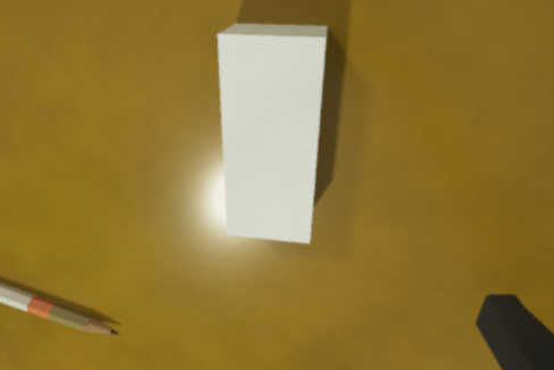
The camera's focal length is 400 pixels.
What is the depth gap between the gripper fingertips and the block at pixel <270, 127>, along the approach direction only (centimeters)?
6.9 cm or so.
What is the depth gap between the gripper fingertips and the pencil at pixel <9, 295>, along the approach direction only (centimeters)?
11.0 cm or so.
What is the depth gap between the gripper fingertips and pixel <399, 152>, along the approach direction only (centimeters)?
8.6 cm or so.
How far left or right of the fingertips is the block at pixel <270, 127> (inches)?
0.4 in to the right, approximately.
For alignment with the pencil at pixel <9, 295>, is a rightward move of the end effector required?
Nope
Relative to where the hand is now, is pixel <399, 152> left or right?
From what I can see, right.
